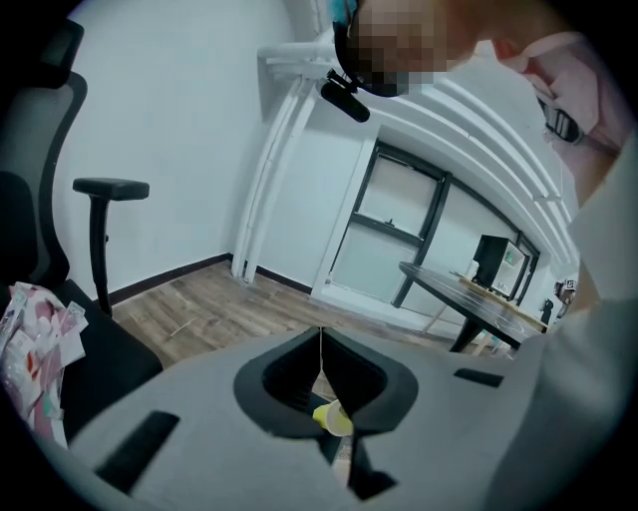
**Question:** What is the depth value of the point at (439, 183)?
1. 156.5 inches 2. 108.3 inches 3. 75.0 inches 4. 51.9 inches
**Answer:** 4

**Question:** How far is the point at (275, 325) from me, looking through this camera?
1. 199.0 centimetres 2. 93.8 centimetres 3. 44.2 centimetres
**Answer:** 2

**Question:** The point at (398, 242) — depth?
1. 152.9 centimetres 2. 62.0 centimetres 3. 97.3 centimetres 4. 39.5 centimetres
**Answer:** 1

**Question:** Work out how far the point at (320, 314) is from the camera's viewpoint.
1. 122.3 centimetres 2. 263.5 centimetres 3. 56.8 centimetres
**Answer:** 1

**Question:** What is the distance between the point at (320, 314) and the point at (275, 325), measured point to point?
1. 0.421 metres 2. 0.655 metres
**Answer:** 1

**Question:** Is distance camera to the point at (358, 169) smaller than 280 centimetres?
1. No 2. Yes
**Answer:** 2

